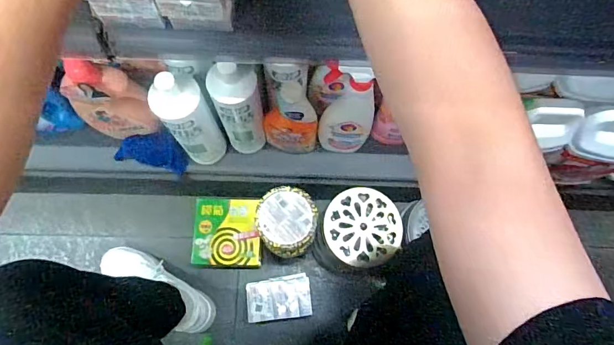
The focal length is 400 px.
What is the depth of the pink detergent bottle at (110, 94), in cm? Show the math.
Edge pixels: (63, 59), (153, 133)
Real size ≈ 19.9 cm
Size in the image = √((153 - 63)² + (133 - 59)²) = 117 px
Distance = focal length × real size / size in the image = 400 × 19.9 / 117 = 68.0 cm
